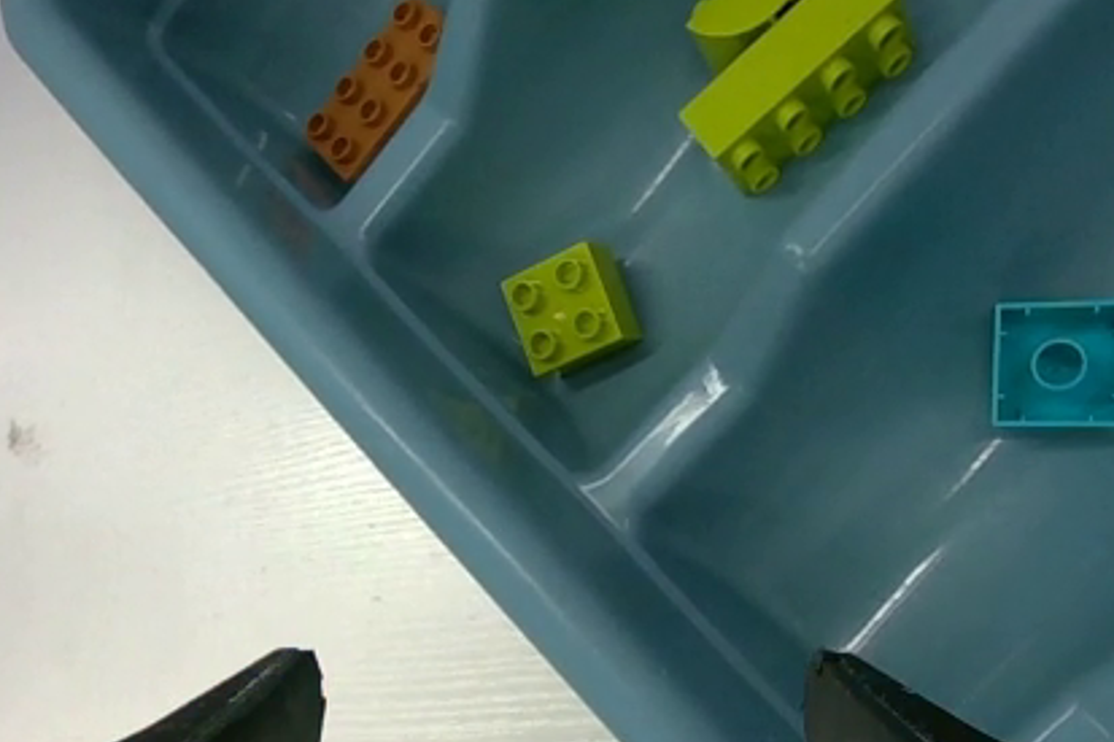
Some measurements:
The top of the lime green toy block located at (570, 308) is 3 cm above the table.
